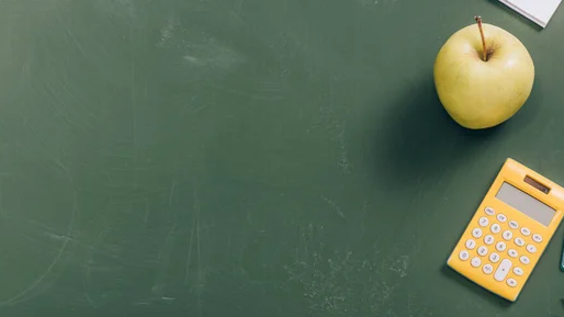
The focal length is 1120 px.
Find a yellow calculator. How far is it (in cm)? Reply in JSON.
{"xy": [510, 229], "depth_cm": 86.2}
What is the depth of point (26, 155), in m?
0.883
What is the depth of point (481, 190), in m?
0.873
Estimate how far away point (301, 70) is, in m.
0.878
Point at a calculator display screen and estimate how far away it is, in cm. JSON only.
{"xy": [526, 203], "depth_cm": 86.5}
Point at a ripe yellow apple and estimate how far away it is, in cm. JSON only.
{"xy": [483, 76], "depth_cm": 82.3}
